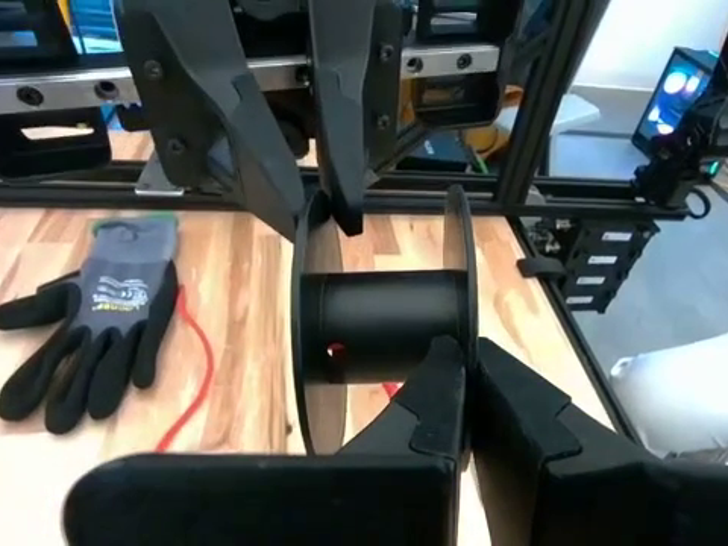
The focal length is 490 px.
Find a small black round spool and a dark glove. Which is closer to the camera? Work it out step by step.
Small black round spool: at (370, 317), depth ≈ 11.5 cm
Dark glove: at (111, 301), depth ≈ 42.7 cm
Depths: 11.5 < 42.7
Closer: small black round spool
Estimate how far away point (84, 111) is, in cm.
15.5
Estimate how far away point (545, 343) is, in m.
0.49
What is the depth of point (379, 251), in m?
0.56
